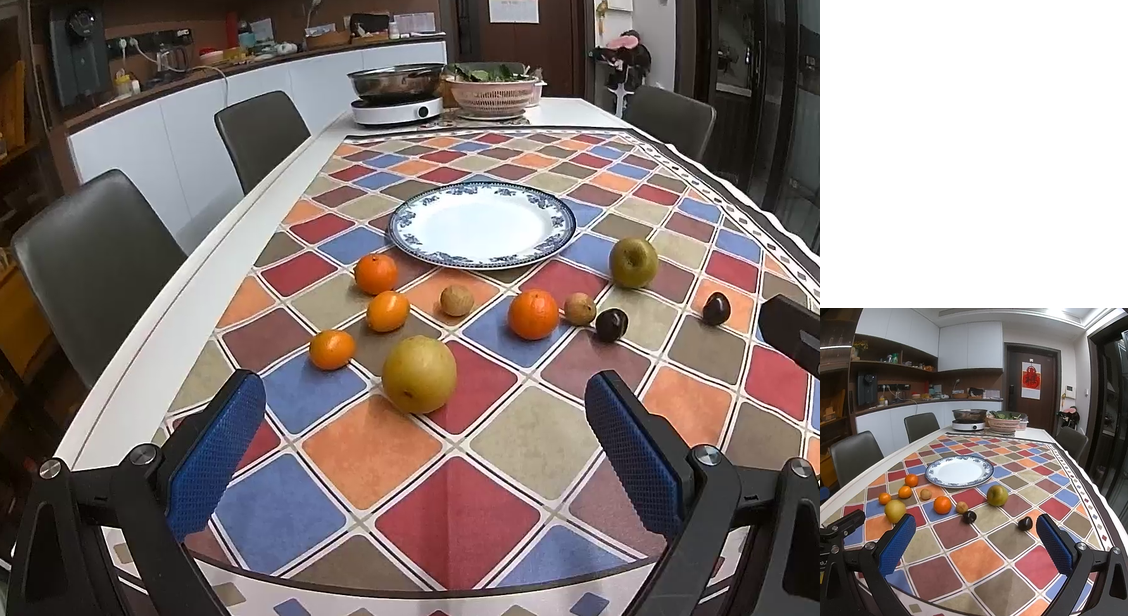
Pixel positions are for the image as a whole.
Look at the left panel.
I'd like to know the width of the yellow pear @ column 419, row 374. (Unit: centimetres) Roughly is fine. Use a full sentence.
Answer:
The yellow pear @ column 419, row 374 has a width of 5 cm.
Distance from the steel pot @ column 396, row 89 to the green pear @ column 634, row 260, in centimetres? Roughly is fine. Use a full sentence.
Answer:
A straight line from the green pear @ column 634, row 260 to the steel pot @ column 396, row 89 would be 78 cm long.
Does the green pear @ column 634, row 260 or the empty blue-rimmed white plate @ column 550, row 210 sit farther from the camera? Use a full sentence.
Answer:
Of the green pear @ column 634, row 260 and the empty blue-rimmed white plate @ column 550, row 210, the more distant from the viewpoint is the empty blue-rimmed white plate.
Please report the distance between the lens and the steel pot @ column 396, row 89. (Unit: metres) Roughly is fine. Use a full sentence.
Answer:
The z-distance from the camera to the steel pot @ column 396, row 89 is 0.91 m.
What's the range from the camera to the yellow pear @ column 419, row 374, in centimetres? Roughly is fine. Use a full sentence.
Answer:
The camera sees the yellow pear @ column 419, row 374 at a depth of 23 cm.
